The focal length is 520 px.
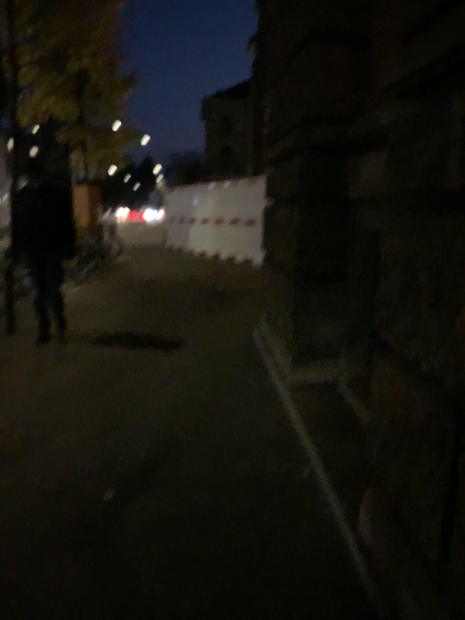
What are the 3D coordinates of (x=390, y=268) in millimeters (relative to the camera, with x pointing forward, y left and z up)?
(1793, -547, 119)

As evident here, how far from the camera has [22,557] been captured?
2.06 m

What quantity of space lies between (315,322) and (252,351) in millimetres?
1299

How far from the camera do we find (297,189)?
356 cm

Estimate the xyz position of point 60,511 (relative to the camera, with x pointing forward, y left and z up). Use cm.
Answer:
(236, 78, -94)

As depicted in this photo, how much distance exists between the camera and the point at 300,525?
223cm

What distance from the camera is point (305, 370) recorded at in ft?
12.6

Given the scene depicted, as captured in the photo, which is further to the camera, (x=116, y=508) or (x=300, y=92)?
(x=300, y=92)

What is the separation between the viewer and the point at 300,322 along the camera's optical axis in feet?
12.2

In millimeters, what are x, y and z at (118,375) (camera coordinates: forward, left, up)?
(4301, 935, -598)

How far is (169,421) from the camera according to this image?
132 inches

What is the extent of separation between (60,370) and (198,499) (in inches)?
95.5

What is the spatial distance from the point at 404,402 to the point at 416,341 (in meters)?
0.24

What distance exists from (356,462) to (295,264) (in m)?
1.51

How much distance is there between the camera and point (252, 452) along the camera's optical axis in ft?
9.55

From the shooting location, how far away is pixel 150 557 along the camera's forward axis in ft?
6.68

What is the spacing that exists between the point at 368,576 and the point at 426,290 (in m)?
1.11

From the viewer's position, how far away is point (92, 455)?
9.52 feet

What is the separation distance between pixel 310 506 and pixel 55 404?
2.08 m
